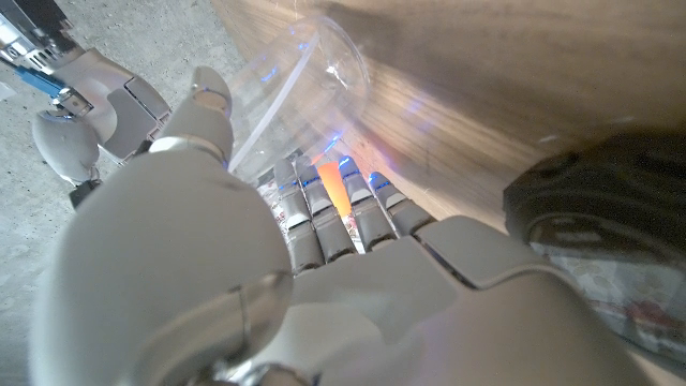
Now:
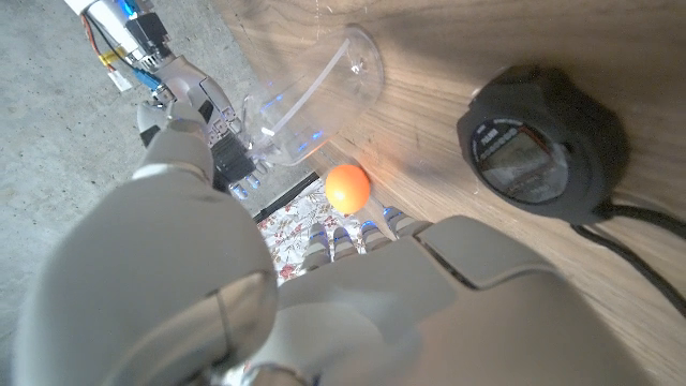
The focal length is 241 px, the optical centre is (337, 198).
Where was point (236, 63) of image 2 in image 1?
[208, 25]
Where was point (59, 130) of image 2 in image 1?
out of view
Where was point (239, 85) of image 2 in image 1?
[213, 52]
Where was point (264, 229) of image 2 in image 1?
hidden
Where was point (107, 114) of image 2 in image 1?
hidden
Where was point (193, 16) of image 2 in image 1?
out of view
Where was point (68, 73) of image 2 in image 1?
out of view
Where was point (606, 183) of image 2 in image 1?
out of view
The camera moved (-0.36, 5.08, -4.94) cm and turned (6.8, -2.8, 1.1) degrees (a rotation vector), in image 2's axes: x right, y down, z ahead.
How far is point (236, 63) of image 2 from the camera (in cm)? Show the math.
Same point in image 1: (208, 25)
Lens distortion: small, but non-square pixels can throw off triangulation
Depth by eye: about 78.0 cm
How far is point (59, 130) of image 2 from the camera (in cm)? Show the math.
Same point in image 1: out of view, so can't triangulate
Depth by eye: about 64.6 cm
